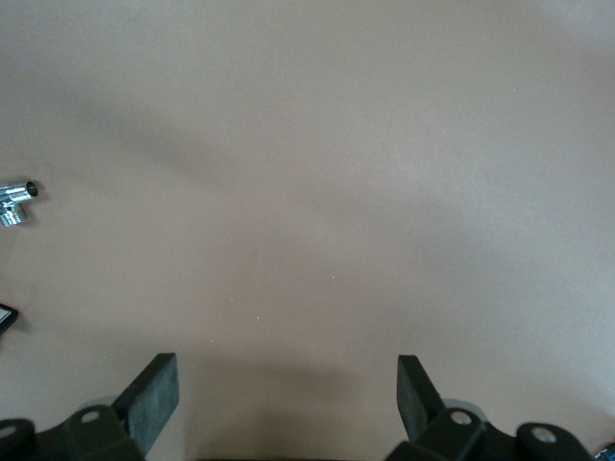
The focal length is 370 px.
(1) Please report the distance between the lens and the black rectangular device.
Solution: about 37.6 cm
